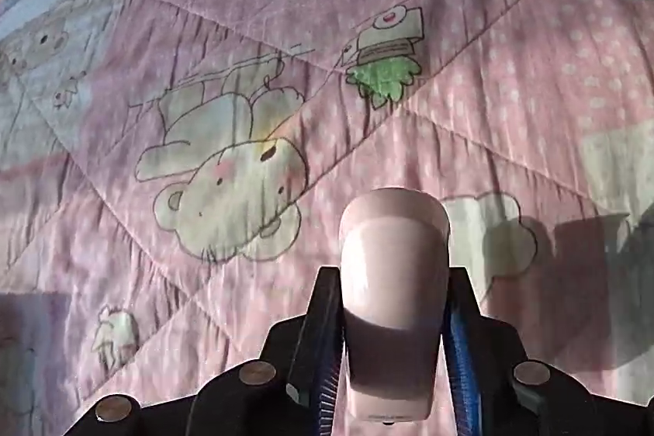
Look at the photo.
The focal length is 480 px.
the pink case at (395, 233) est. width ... 22mm
